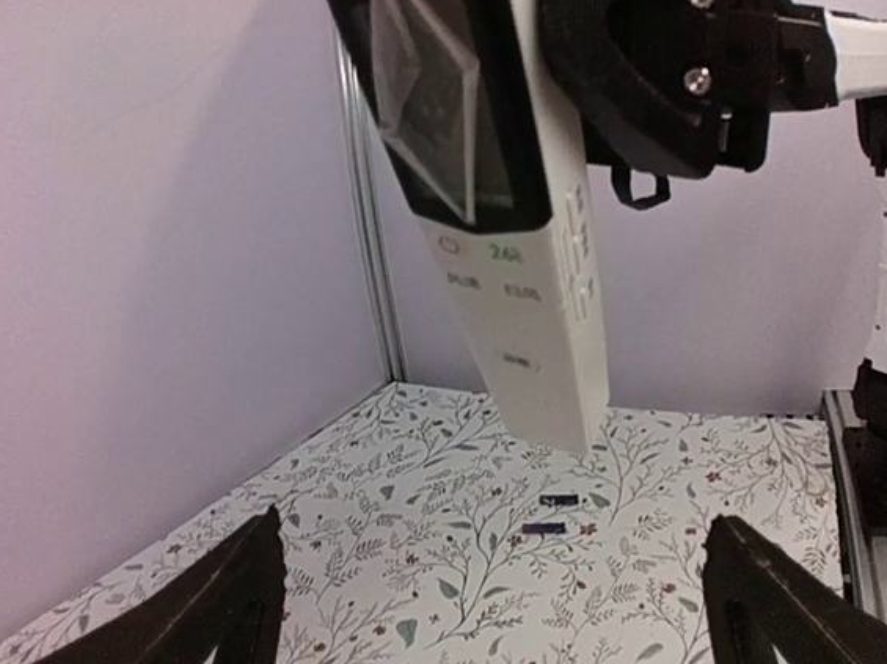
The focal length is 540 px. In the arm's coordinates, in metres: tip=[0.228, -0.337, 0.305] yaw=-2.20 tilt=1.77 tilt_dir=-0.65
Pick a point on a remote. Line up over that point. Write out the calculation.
Remote: pixel (514, 303)
Where the gripper would land: (494, 551)
Offset right in the picture: about 0.009 m
Offset up in the picture: about 0.025 m
Picture right, in the arm's axes = (cos(yaw), sin(yaw)) = (cos(-2.20), sin(-2.20)) = (-0.589, -0.808)
Picture up, in the arm's axes = (-sin(yaw), cos(yaw)) = (0.808, -0.589)
Move = offset right * picture right + offset up * picture up = 0.009 * (-0.589, -0.808) + 0.025 * (0.808, -0.589) = (0.015, -0.022) m
Goal = tip + move = (0.228, -0.337) + (0.015, -0.022) = (0.243, -0.359) m
Length of the move = sqrt(0.015^2 + (-0.022)^2) = 0.027 m
Lined up already (within 0.02 m)? 0.027 >= 0.02, so no
